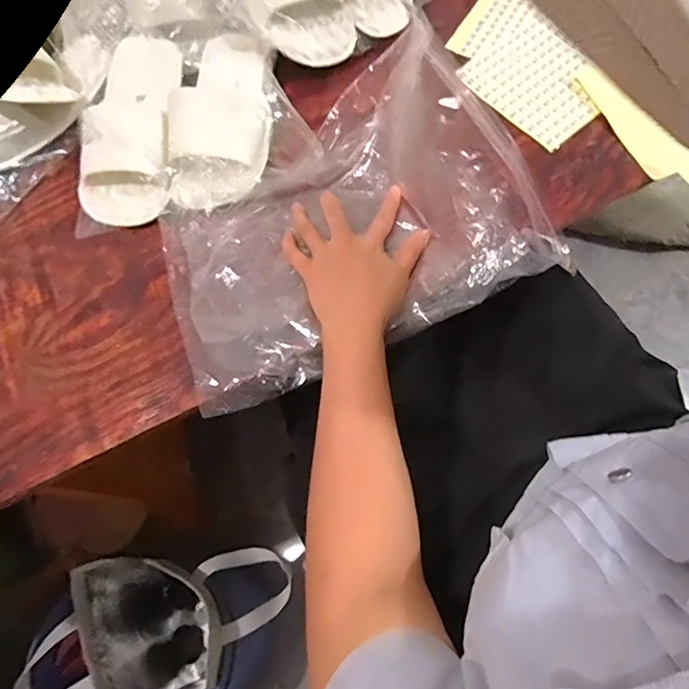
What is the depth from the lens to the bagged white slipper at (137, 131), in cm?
51.8
